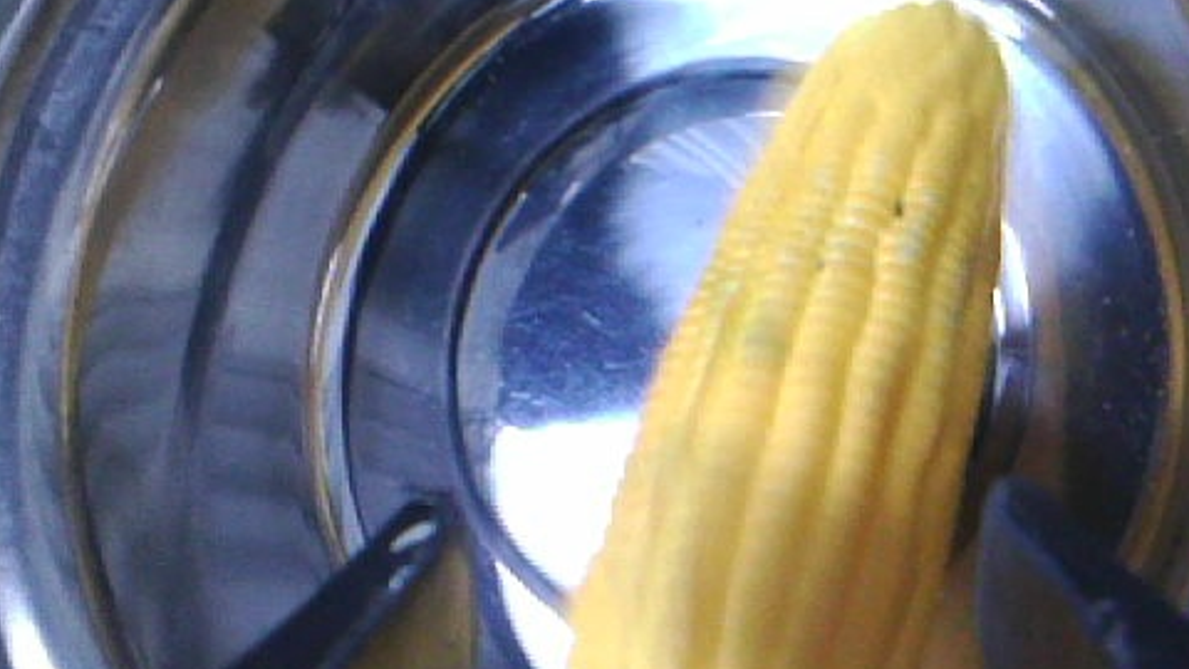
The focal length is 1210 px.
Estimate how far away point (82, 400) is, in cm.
22.8
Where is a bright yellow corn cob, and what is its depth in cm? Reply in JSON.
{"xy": [759, 595], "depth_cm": 17.5}
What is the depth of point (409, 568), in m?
0.097
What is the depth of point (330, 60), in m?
0.268
